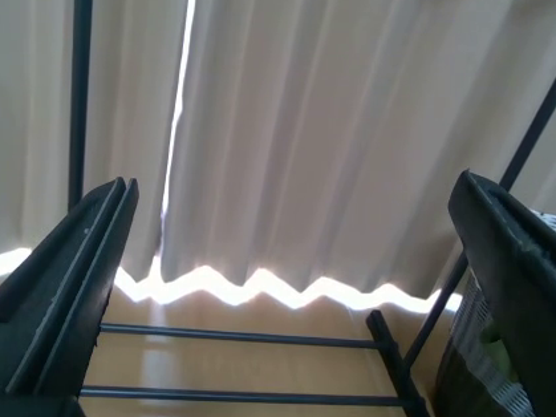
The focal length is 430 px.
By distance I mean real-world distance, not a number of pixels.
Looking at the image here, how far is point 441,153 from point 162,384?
0.81 metres

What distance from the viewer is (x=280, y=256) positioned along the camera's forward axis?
1159 millimetres

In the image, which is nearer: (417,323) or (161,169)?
(161,169)

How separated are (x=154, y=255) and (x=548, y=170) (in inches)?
40.38

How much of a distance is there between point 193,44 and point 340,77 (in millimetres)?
306

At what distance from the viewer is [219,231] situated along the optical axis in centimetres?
108.9

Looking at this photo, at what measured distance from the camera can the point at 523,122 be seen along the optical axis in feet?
3.40

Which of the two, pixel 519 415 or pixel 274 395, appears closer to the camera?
pixel 519 415

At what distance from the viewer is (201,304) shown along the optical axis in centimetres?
110.5

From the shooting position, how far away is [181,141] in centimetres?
92.7

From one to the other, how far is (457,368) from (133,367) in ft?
2.24

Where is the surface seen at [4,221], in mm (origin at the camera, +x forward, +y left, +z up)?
(998, 644, -29)

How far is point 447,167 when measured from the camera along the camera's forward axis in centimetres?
107.1

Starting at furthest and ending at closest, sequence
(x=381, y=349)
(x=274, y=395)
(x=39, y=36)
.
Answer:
(x=381, y=349), (x=274, y=395), (x=39, y=36)

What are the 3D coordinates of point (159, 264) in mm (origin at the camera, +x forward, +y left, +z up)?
(1088, 299, -140)

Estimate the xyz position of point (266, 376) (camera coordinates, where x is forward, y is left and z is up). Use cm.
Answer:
(97.0, 2.9, -37.1)

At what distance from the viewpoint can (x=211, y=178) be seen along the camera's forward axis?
1005 mm

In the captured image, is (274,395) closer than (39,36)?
No

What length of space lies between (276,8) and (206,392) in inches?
30.35

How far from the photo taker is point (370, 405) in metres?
0.96

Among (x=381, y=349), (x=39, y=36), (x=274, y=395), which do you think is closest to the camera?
(x=39, y=36)

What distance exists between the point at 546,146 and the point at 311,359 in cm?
77.5

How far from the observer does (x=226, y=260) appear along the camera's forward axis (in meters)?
1.13
